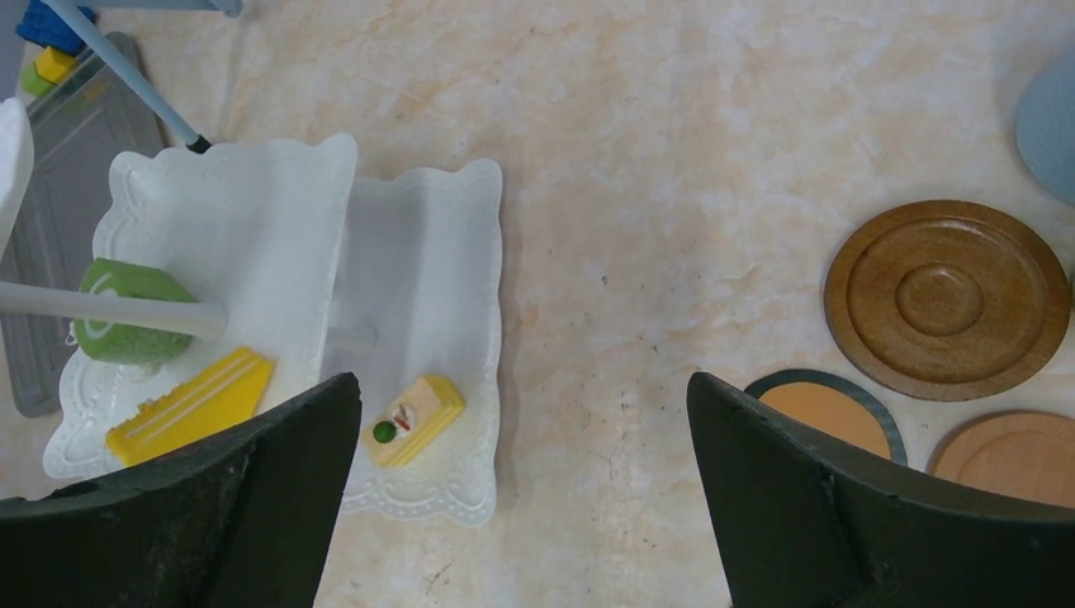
Q1. Should a rope on the coaster located at (946, 285) be pulled leftwards to centre it in the frame?
A1. Yes

Q2. If an object sitting exactly at the photo's centre swapped places with the coaster located at (946, 285), which way would that object move, right or left?
A2. Right

